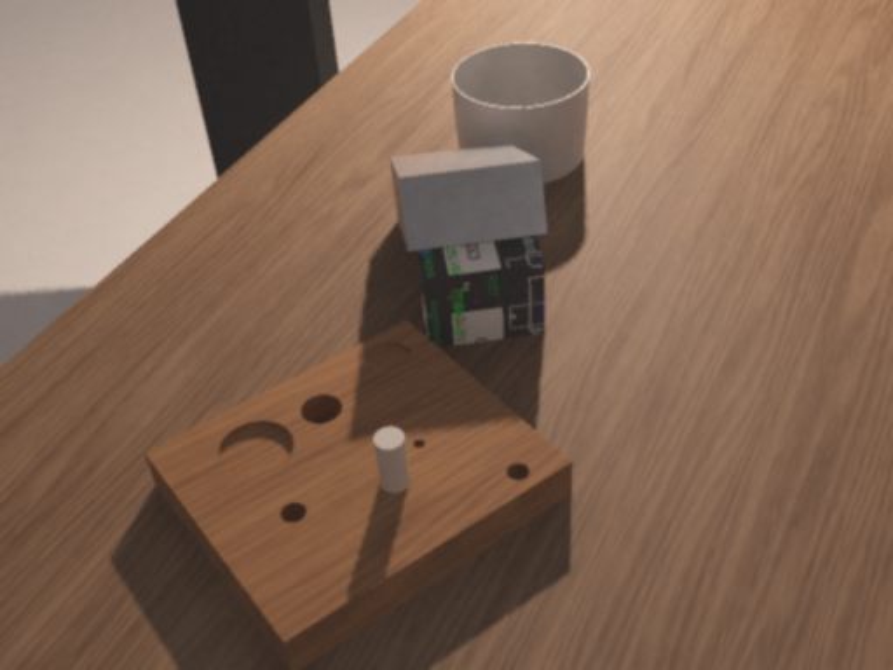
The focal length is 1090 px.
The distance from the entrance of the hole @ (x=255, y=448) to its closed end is 5 mm.
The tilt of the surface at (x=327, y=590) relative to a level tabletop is 0°.
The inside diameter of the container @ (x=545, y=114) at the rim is 105 mm.
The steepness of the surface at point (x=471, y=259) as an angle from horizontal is 0°.
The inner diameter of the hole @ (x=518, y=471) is 13 mm.
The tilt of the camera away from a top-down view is 49°.
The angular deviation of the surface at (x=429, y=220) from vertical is 26°.
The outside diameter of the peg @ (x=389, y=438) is 16 mm.
